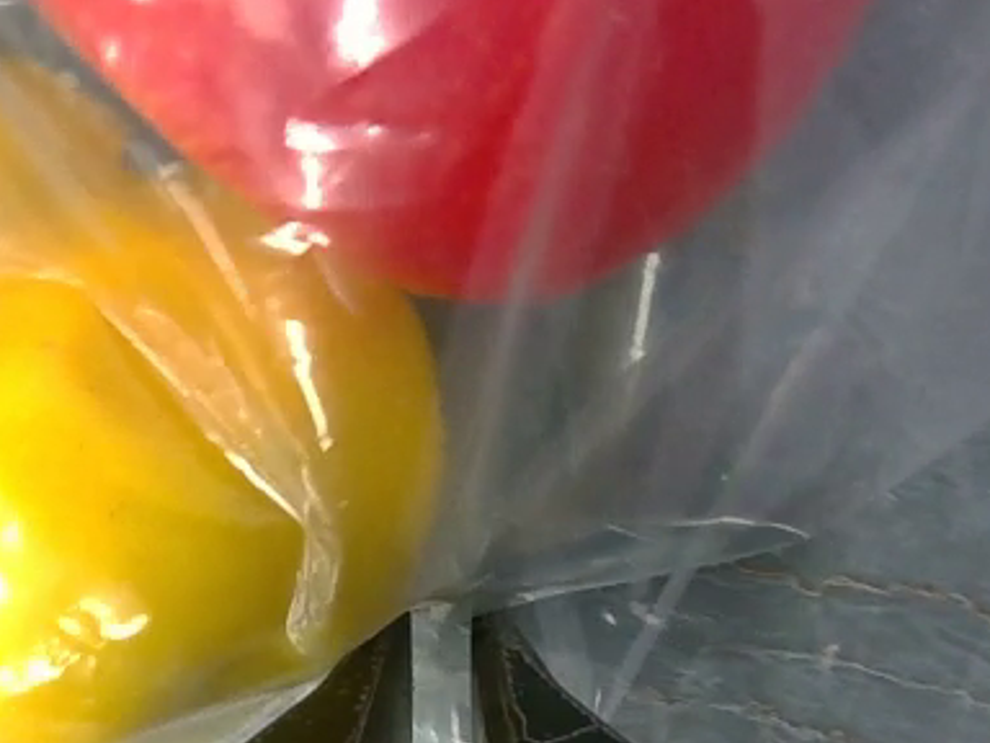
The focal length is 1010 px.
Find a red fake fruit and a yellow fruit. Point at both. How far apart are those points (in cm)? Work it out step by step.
Red fake fruit: at (493, 81), depth: about 9.1 cm
Yellow fruit: at (104, 488), depth: about 9.6 cm
Difference in the image plane: about 5.2 cm
Depth difference = 9.6 - 9.1 = 0.5 cm
Total distance = sqrt(difference in the image plane^2 + depth difference^2) = sqrt(5.2^2 + 0.5^2) = 5.2 cm
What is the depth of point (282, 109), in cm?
9.5
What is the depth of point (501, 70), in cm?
9.1
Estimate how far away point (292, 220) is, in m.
0.103
